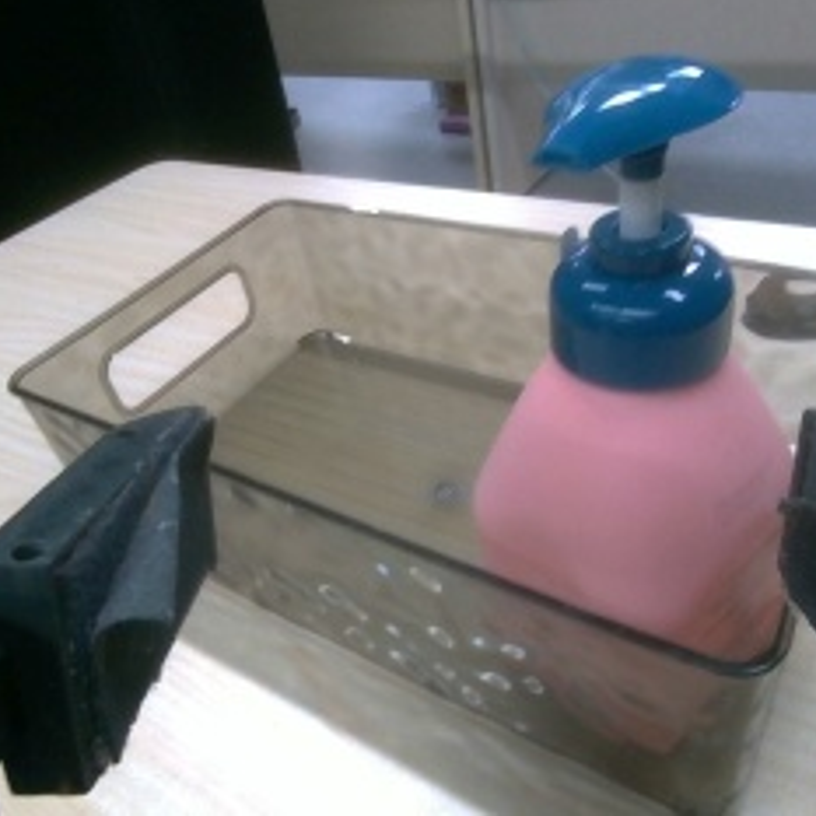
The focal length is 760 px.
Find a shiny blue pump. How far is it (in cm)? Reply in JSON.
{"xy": [642, 281], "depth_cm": 14.8}
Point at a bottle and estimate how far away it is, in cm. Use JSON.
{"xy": [632, 488], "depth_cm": 15.7}
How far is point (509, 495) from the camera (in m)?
0.180
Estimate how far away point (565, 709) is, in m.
0.195
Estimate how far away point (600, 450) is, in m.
0.158
